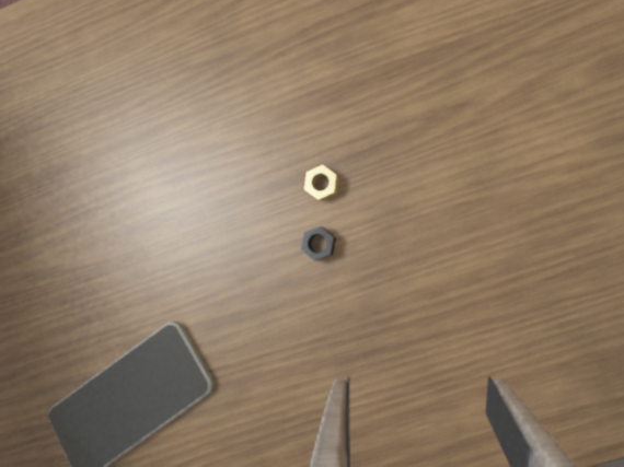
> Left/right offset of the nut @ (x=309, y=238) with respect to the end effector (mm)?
56 to the left
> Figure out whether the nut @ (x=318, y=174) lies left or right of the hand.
left
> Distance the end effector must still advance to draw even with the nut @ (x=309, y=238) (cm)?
21.9
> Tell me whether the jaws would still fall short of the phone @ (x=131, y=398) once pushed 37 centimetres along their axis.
No
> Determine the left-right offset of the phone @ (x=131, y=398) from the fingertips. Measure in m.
0.212 to the left
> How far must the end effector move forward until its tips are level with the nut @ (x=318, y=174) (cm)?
23.9
